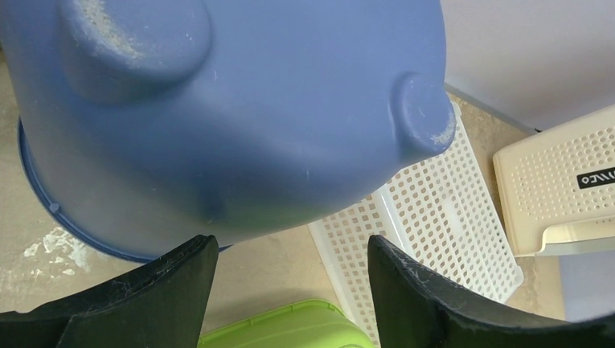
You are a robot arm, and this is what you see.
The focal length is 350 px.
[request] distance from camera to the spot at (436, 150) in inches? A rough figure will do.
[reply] 6
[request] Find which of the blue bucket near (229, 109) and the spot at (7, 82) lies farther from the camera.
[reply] spot at (7, 82)
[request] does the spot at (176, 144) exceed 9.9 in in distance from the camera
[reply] No.
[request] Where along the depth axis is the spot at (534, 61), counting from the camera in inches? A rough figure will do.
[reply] 23
